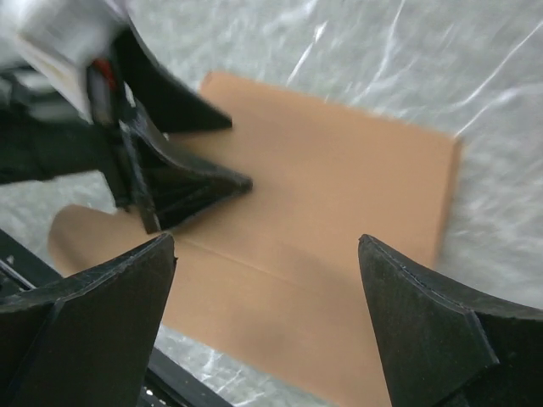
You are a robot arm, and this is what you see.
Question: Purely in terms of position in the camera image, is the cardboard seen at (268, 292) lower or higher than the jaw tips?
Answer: lower

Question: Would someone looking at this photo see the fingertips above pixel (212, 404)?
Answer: yes

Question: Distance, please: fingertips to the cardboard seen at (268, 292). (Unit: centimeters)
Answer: ~13.6 centimeters

